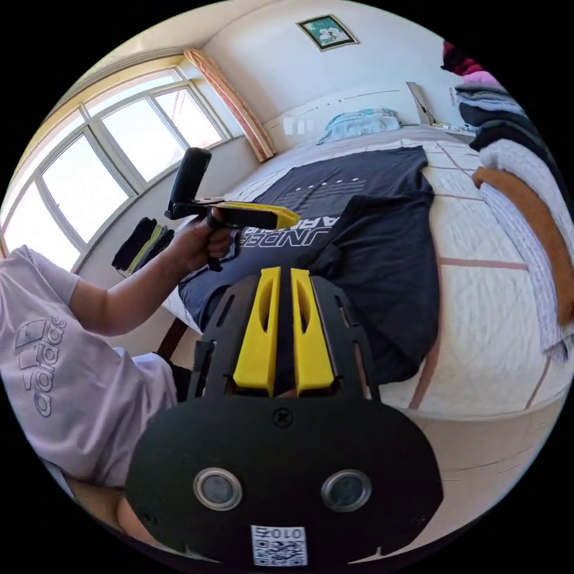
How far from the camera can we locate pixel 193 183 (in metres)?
0.199

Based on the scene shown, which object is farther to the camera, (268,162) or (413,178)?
(268,162)

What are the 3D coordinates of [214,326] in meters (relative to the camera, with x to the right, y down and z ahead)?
(-0.036, 0.017, 0.077)

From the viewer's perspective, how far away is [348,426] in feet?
0.135

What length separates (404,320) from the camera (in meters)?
0.139

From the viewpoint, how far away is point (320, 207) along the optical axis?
34.2cm

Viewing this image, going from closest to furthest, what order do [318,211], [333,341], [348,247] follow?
[333,341] < [348,247] < [318,211]

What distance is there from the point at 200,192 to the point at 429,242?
5.786 ft

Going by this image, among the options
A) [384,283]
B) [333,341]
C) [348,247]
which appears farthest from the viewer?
[348,247]

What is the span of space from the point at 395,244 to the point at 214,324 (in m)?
0.223

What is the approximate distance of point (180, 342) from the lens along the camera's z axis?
134.6cm

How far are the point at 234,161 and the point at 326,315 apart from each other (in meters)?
2.148

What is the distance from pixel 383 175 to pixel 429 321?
0.404m

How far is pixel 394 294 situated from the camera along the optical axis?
0.515 feet

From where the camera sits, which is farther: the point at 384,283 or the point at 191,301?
the point at 191,301

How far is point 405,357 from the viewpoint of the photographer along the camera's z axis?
0.405 feet

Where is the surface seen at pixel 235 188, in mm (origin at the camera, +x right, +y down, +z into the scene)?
(-453, -895, 1253)

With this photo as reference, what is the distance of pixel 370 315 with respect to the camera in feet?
0.536

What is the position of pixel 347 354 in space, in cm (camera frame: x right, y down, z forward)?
(2.6, 2.7, 6.8)

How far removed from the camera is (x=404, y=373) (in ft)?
0.386

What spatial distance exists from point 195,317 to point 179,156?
6.358 ft

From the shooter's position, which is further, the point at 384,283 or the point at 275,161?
the point at 275,161

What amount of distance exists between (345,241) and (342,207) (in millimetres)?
120
